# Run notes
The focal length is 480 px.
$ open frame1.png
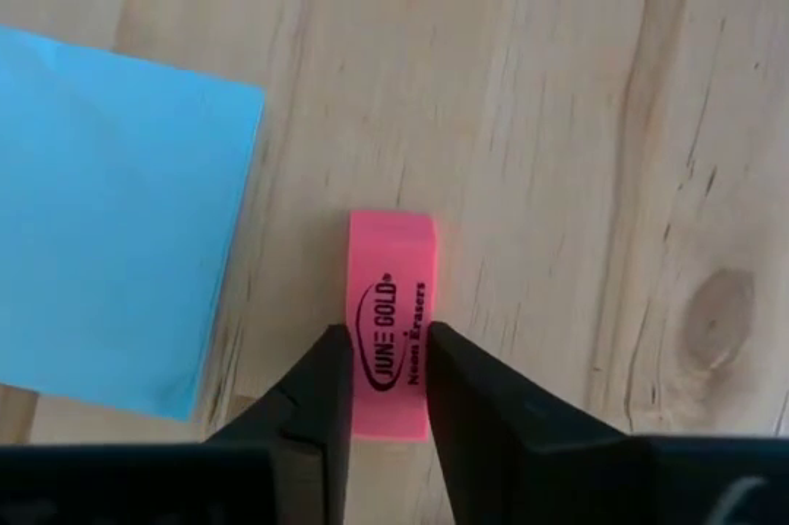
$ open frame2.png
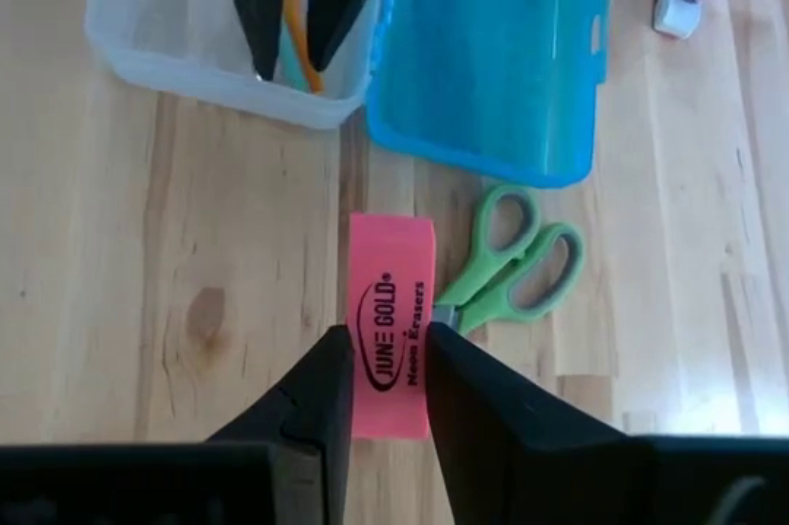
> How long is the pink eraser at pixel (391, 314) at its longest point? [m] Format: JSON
{"value_m": 0.047}
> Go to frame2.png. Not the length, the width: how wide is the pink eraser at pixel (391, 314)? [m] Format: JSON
{"value_m": 0.017}
